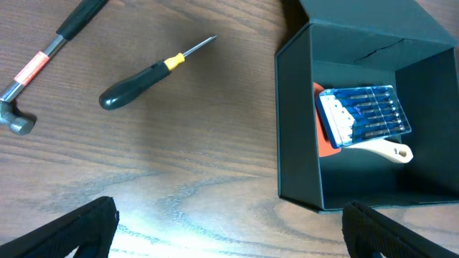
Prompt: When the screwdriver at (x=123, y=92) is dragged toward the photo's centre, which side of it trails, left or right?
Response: Left

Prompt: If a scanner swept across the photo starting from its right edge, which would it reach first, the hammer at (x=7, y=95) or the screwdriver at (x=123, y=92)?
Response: The screwdriver

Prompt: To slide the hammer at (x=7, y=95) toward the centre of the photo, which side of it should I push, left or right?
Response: Left

